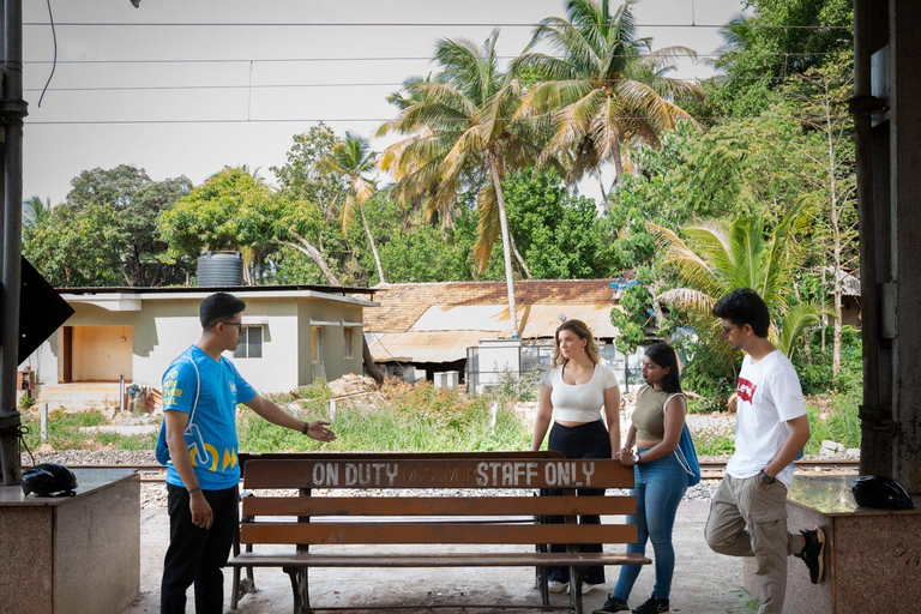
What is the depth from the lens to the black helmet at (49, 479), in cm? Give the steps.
Edges: (21, 481), (76, 479)
Actual size across the view ≈ 29.6 cm
Size in pixels = √((76 - 21)² + (481 - 479)²) = 55 px
Focal length ≈ 850 px
Distance = focal length · actual size / size in pixels = 850 · 29.6 / 55 = 457.5 cm
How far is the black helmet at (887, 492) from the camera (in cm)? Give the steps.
Edges: (852, 493), (909, 495)
Actual size across the view ≈ 29.4 cm
Size in pixels = √((909 - 852)² + (495 - 493)²) = 57 px
Distance = focal length · actual size / size in pixels = 850 · 29.4 / 57 = 438.4 cm
